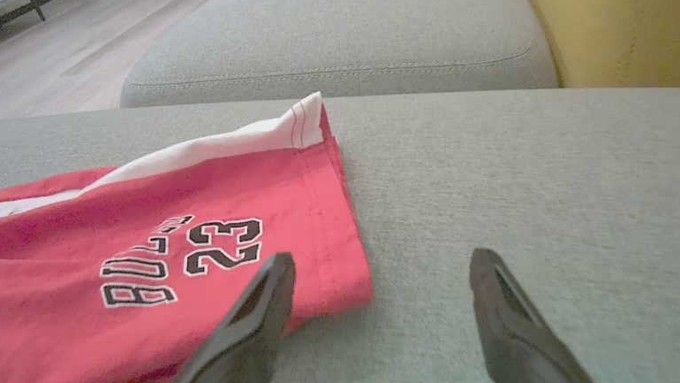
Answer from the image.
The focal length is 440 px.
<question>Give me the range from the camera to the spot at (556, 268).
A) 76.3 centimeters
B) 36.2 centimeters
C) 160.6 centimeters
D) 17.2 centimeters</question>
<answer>D)</answer>
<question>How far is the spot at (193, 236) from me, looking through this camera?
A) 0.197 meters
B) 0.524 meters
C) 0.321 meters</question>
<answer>A)</answer>
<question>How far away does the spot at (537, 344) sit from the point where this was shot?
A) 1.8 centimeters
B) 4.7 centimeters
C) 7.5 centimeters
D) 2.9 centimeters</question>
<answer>C)</answer>
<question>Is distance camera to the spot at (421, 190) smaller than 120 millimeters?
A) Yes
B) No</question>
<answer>B)</answer>
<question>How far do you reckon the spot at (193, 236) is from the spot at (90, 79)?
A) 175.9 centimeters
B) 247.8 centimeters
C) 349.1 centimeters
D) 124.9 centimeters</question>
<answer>A)</answer>
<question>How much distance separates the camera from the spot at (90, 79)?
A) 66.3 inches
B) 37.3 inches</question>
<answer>A)</answer>
